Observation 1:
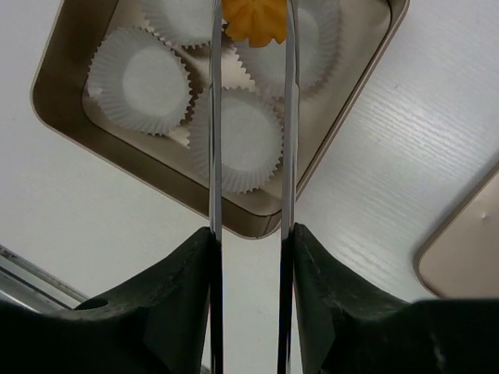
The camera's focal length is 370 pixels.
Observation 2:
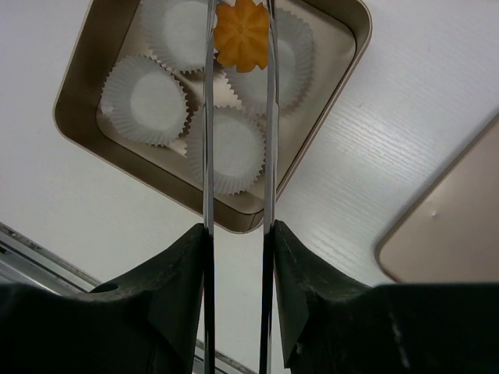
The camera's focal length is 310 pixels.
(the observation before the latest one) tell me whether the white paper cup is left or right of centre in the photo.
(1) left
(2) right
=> 1
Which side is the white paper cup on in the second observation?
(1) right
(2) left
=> 2
